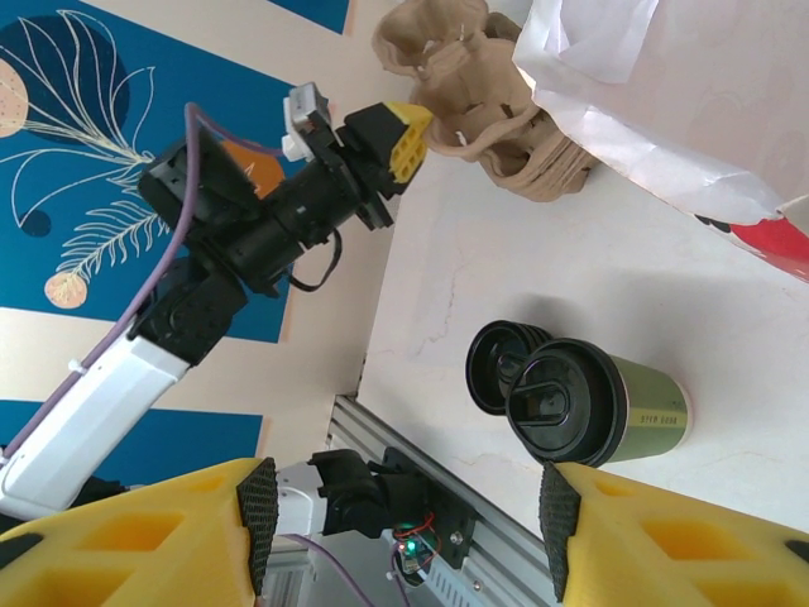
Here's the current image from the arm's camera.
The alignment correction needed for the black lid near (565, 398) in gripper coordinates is 10.2 centimetres right and 12.5 centimetres down.
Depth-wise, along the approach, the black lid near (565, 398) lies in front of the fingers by 18.9 centimetres.
